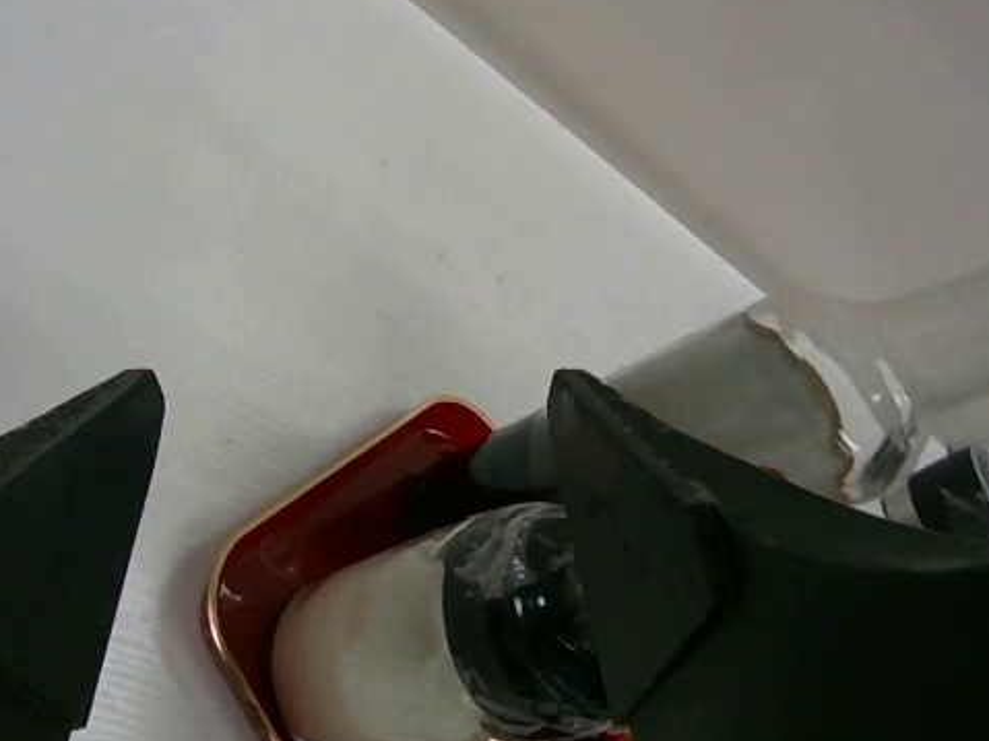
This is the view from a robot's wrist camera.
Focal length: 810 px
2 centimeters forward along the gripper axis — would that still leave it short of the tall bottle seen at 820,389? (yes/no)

yes

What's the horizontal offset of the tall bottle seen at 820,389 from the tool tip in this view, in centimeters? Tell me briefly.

12.9 centimeters right or so.

